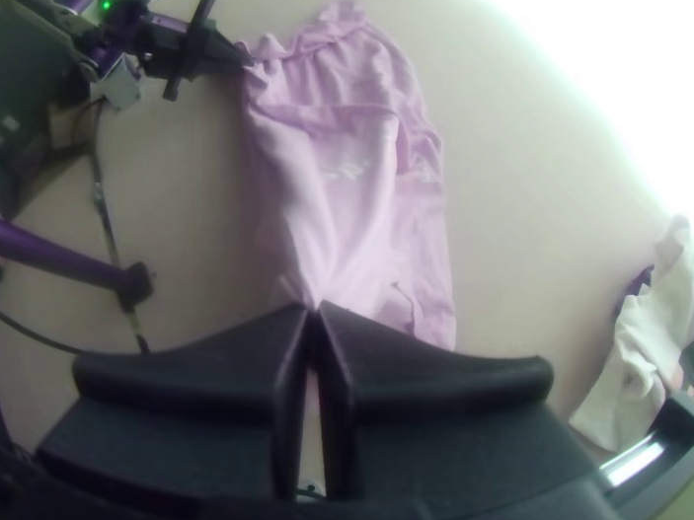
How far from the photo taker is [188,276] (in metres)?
0.361

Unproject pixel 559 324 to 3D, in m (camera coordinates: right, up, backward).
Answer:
(0.249, -0.082, -0.338)

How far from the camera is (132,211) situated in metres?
0.380

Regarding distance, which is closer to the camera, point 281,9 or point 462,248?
point 462,248

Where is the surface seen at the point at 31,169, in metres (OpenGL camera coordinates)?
(-0.586, 0.150, -0.407)

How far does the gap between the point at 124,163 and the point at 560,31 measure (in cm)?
79.9

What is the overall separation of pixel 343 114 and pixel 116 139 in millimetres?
351

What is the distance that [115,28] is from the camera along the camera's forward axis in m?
0.261

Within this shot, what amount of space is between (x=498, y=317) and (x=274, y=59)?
437 millimetres

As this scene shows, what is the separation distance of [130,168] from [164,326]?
231 mm

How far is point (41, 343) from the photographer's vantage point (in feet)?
1.117

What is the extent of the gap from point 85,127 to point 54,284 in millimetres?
274

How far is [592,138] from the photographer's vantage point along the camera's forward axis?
38.8 centimetres

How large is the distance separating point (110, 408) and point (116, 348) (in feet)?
1.341

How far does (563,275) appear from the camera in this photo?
1.146ft

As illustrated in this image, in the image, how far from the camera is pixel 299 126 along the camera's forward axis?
367 mm

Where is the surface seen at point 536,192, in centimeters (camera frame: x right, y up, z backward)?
(24.0, 7.6, -37.2)

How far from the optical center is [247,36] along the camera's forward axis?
0.443 meters

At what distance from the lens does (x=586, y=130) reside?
39.1cm
